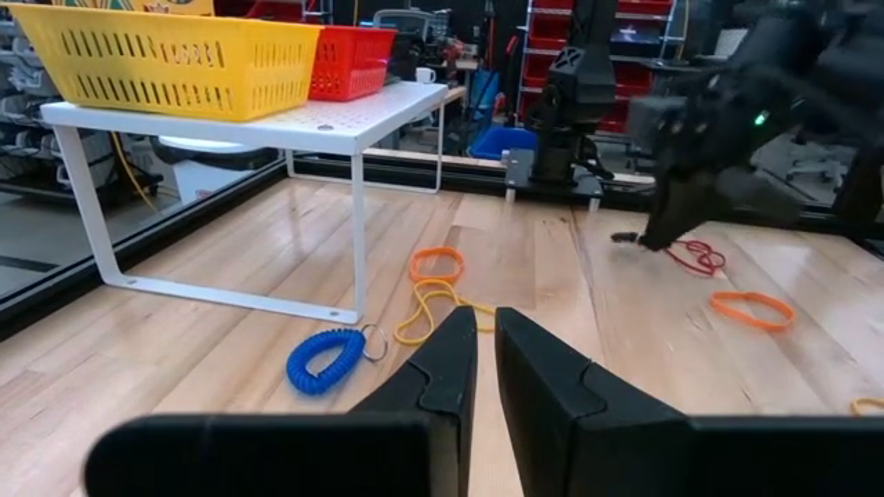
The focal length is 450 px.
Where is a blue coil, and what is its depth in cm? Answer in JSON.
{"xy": [311, 384], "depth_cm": 25.6}
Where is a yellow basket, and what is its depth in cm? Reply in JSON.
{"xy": [188, 66], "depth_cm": 25.2}
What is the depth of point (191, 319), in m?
0.317
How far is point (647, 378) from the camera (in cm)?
29.0
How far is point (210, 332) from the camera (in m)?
0.307
